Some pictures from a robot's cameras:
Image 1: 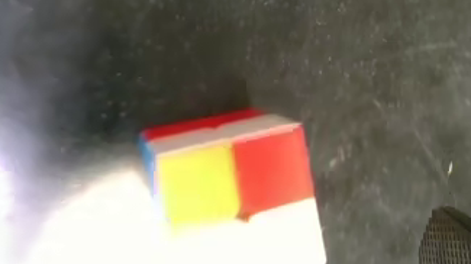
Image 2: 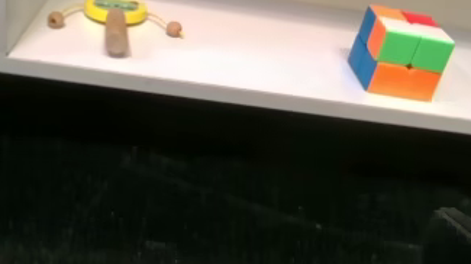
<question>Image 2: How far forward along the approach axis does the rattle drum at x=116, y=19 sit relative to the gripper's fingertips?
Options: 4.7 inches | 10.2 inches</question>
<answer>10.2 inches</answer>
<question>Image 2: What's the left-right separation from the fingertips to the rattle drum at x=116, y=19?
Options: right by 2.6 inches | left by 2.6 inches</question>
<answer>left by 2.6 inches</answer>
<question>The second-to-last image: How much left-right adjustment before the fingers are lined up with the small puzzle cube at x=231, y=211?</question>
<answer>Right by 0.4 inches</answer>
